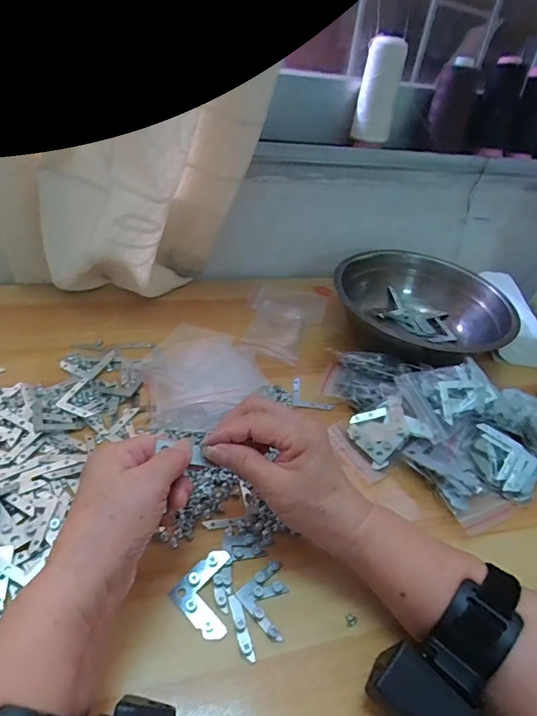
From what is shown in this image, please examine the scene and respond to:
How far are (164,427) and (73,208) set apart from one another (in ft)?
0.862

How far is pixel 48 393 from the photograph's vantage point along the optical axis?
44.3 centimetres

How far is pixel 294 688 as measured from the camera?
0.286 metres

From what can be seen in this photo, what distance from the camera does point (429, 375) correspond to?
0.448 m

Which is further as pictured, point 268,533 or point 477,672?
point 268,533

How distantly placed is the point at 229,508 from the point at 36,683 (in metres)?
0.186

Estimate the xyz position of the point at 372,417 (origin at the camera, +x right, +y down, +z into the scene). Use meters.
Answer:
(0.101, 0.057, 0.450)

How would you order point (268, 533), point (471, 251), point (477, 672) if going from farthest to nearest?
point (471, 251) > point (268, 533) > point (477, 672)

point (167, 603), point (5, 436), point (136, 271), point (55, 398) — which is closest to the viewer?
point (167, 603)

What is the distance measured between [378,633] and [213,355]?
0.956 ft

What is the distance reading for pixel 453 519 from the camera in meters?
0.375

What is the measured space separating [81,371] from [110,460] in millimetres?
228

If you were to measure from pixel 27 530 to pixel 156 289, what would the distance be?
0.335 meters

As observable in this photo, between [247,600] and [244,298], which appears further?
[244,298]

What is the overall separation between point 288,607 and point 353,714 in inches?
2.75

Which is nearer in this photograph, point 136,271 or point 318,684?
point 318,684

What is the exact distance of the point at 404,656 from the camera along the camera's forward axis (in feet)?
0.870

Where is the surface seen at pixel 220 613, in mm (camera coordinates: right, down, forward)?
(-32, 170, 309)

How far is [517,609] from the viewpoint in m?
0.271

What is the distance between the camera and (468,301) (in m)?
0.601

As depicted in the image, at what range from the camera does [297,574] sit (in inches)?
13.37

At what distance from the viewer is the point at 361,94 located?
1.958ft

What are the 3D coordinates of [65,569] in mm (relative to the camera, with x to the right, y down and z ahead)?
(-98, 103, 226)
